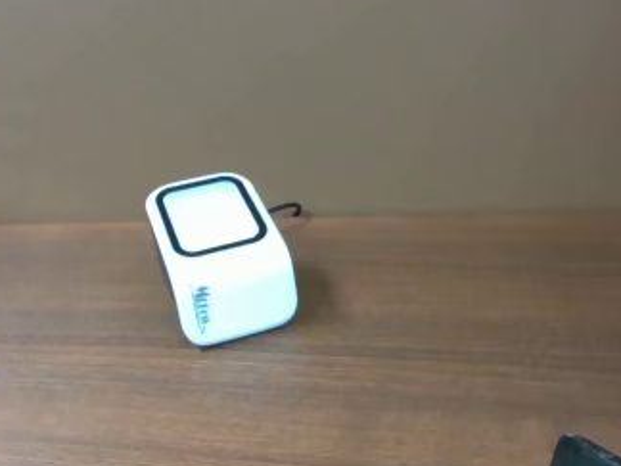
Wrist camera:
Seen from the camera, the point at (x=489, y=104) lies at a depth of 23 in.
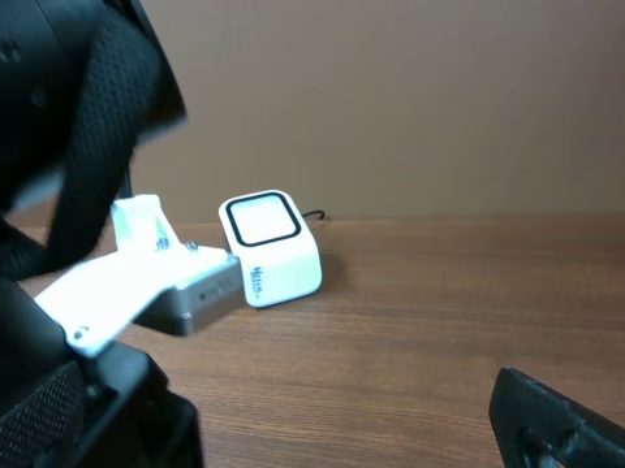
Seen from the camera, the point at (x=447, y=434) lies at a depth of 12 in.
